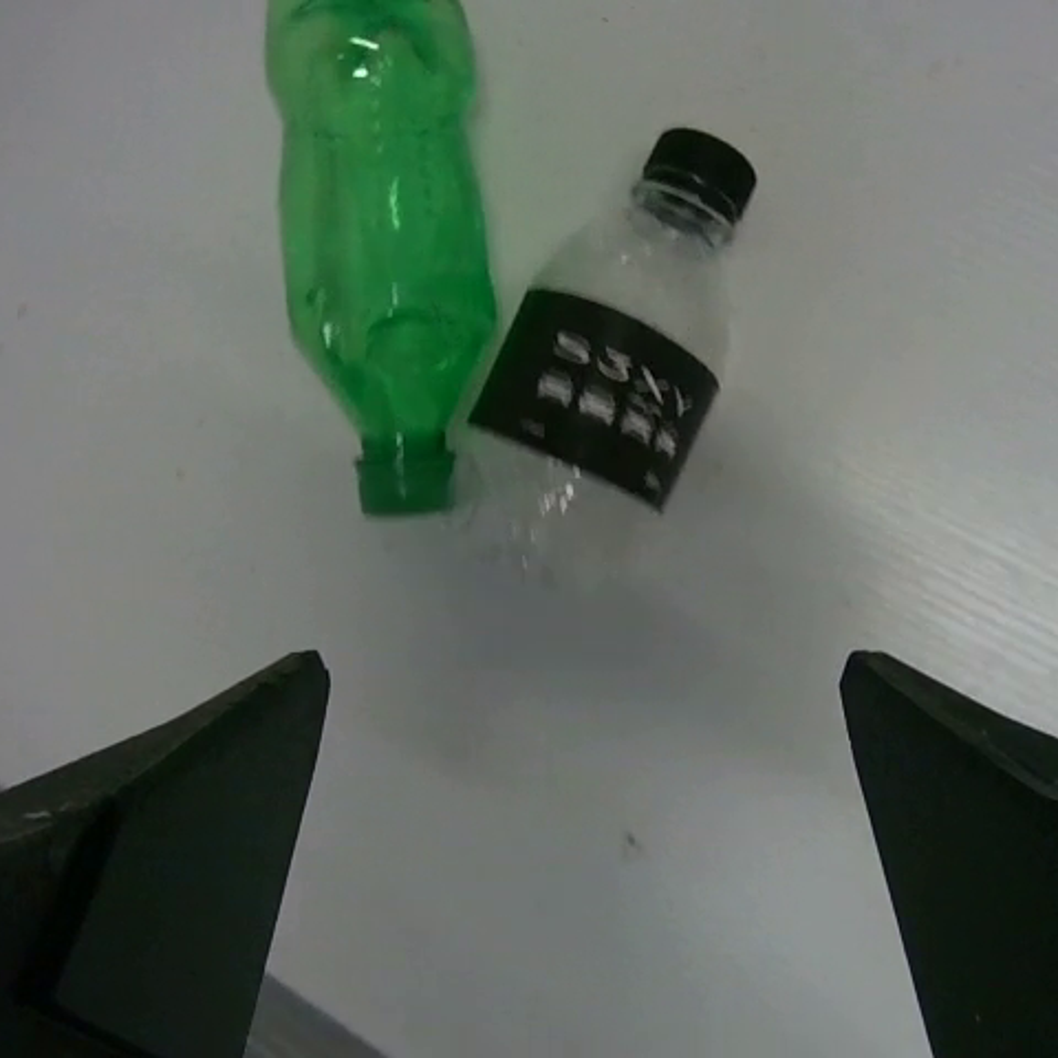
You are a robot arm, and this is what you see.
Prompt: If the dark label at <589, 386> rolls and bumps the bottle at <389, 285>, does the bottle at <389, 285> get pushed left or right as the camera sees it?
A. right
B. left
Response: B. left

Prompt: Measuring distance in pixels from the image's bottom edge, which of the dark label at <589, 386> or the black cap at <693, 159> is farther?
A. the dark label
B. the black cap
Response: B. the black cap

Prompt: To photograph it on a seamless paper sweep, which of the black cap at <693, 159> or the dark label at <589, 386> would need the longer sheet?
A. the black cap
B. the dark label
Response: B. the dark label

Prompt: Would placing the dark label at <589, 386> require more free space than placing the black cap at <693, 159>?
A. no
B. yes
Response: B. yes

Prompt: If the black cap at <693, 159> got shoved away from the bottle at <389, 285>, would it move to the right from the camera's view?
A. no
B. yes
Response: B. yes

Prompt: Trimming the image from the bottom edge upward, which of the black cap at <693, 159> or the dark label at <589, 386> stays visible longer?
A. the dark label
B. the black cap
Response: B. the black cap

